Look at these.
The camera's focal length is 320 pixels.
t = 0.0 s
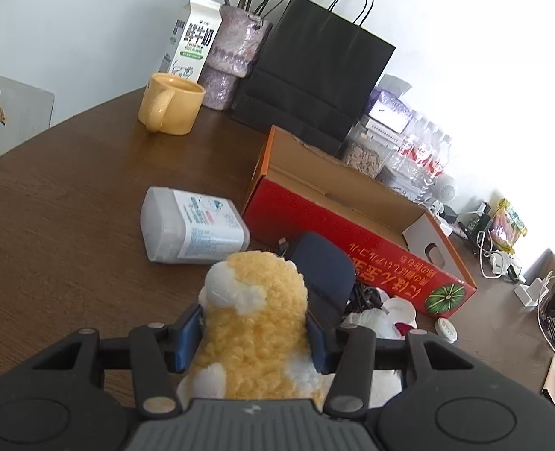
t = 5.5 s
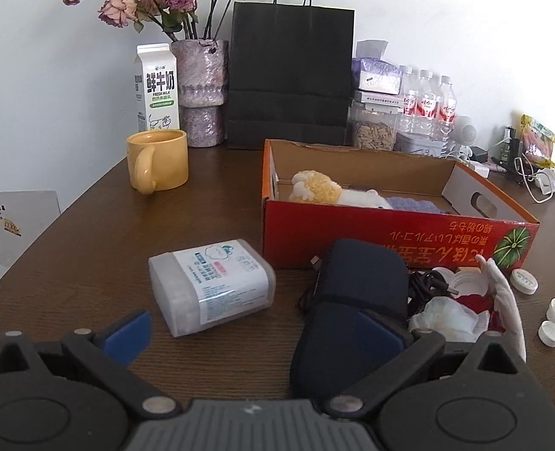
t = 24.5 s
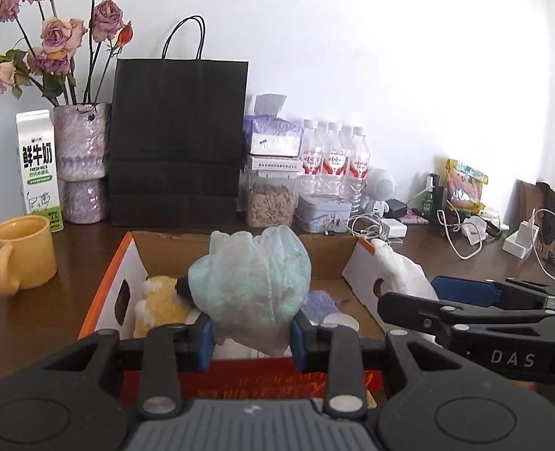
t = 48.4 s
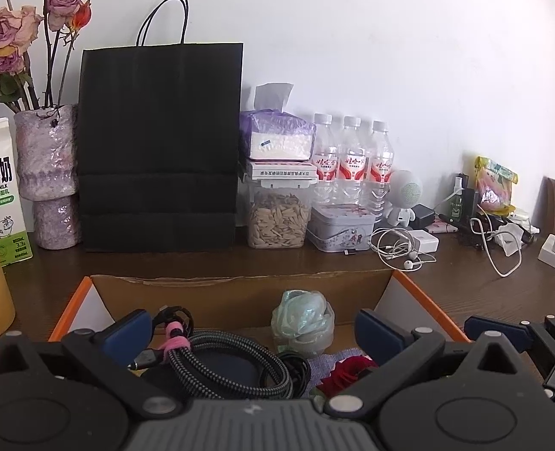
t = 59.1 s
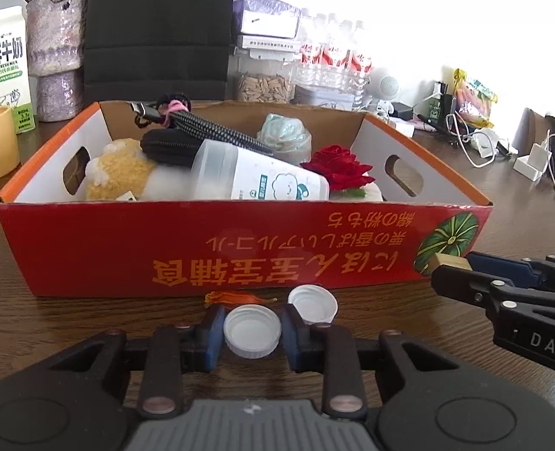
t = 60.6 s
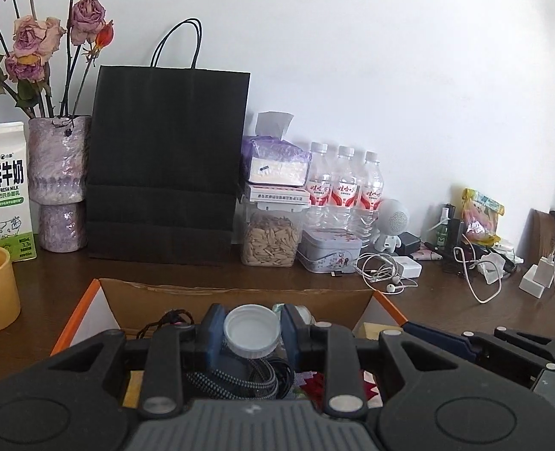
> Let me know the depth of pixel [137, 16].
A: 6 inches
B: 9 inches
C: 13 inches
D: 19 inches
D
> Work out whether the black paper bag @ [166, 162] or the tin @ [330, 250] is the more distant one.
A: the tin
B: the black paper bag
A
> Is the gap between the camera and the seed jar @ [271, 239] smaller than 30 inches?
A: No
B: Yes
B
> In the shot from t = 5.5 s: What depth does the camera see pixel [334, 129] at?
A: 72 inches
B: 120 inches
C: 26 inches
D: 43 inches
C
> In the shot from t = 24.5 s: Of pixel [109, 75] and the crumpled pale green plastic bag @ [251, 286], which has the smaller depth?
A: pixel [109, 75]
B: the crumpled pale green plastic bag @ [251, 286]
B
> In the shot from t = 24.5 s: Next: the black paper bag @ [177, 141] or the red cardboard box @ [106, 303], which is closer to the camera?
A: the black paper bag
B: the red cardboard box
B
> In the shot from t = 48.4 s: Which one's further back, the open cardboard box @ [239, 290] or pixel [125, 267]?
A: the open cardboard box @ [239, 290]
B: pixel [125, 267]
B
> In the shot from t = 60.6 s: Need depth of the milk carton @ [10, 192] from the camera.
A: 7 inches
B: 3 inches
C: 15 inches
C
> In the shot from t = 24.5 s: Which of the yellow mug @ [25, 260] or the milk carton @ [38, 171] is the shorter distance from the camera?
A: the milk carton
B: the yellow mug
B
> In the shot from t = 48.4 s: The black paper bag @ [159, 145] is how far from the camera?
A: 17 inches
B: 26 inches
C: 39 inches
A
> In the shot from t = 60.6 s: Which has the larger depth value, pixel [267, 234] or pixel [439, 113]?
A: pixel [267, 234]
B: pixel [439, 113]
B
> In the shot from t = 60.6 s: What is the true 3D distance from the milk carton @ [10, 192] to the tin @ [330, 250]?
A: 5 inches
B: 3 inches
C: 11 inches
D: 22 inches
D
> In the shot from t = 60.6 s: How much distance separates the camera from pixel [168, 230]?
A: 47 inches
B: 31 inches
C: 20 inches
C
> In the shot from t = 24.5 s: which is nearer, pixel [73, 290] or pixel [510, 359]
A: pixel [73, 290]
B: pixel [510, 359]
B
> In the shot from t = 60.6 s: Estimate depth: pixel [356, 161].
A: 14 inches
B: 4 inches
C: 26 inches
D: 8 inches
C
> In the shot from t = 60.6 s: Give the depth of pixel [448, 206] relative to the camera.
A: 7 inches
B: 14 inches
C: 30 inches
C
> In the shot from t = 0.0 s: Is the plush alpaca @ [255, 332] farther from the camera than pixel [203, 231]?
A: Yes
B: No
B
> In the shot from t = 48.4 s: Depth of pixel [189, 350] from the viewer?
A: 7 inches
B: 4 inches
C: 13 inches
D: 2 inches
A
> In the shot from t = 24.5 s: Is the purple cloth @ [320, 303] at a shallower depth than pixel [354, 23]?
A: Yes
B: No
A
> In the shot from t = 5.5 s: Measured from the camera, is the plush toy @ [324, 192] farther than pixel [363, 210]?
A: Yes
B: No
A
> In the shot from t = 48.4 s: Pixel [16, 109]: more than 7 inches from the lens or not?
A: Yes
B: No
A
